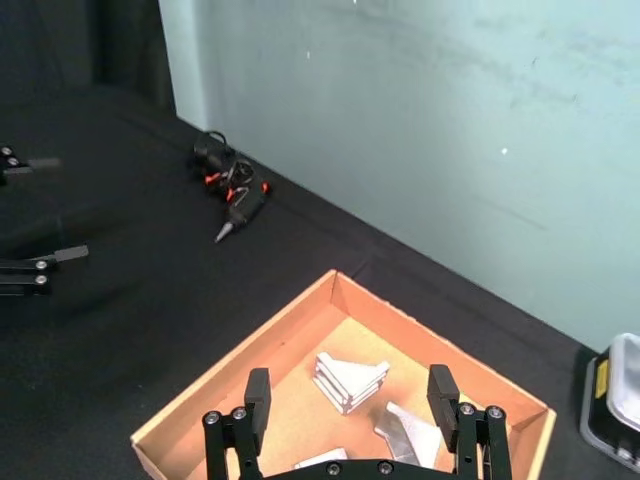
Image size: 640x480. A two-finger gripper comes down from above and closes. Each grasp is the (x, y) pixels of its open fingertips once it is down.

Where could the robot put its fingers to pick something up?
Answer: [[321, 434], [364, 357]]

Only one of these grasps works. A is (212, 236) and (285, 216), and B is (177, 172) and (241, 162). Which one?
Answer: B

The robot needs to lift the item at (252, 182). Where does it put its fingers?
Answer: [[200, 186], [266, 176]]

